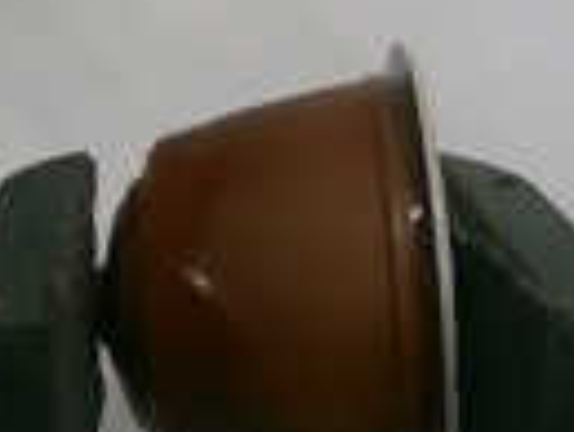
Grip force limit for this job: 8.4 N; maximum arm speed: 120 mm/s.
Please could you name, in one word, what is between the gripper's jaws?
Capsule
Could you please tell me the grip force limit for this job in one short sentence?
The grip force limit is 8.4 N.
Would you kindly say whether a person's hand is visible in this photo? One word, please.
No
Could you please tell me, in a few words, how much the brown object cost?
Can't tell from the photo.
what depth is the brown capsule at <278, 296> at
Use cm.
8.5
